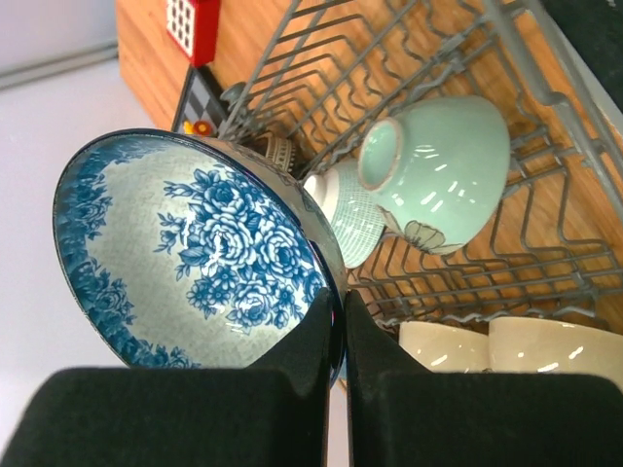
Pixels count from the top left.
the surface at (509,330)/the surface at (285,307) farther from lens:
The surface at (509,330).
the surface at (502,82) distance to camera:
28.7 centimetres.
the surface at (415,28) camera depth:
32.2 centimetres.
the surface at (200,323) depth value:
19.7 centimetres.
Euclidean distance the surface at (181,347) to the surface at (415,28):
28.4 centimetres.
the surface at (181,347) depth (from camera):
19.3 centimetres.
the surface at (241,341) observed depth:
19.5 centimetres.
